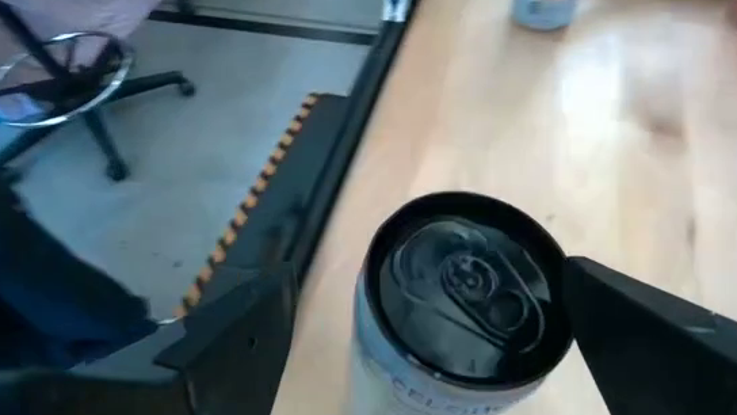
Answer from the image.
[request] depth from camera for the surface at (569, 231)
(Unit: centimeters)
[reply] 28.6 centimeters
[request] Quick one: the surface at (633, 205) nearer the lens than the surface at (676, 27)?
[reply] yes
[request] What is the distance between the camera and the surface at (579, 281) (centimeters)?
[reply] 9.5 centimeters
